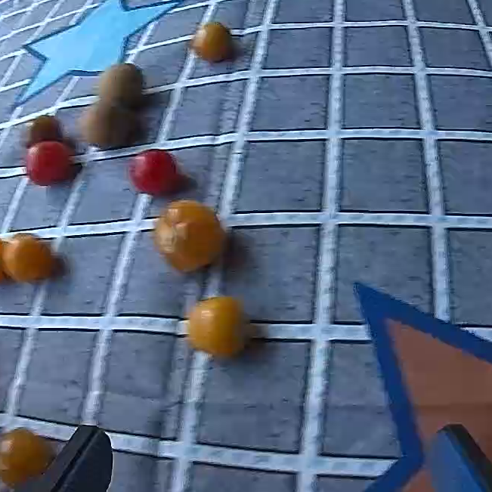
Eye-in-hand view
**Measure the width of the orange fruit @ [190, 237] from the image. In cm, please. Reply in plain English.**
Side to side, the width of the orange fruit @ [190, 237] is about 2.3 cm.

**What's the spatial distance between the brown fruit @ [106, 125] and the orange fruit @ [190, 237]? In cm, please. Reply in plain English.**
The estimated distance from the orange fruit @ [190, 237] to the brown fruit @ [106, 125] is 8.7 cm.

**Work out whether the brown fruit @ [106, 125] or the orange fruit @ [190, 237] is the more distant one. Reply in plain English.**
Of the brown fruit @ [106, 125] and the orange fruit @ [190, 237], the one sitting further away is the brown fruit.

